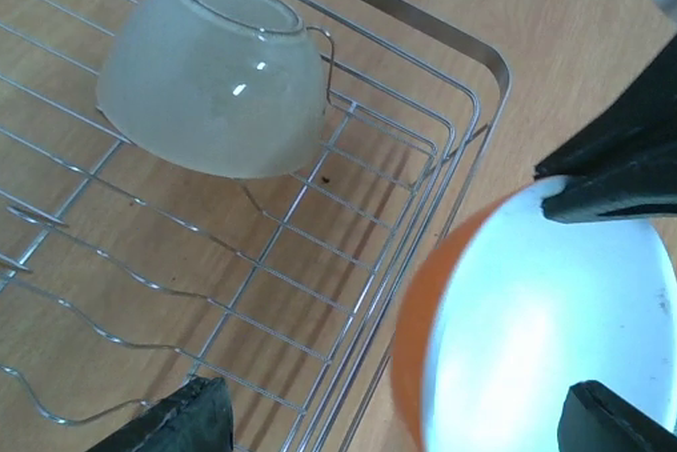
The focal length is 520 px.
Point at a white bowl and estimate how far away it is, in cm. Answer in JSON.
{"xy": [211, 82], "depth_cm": 22.8}
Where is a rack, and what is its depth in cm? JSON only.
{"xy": [131, 274], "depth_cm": 30.8}
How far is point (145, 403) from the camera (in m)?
0.287
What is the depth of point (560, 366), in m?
0.200
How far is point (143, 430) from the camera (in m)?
0.072
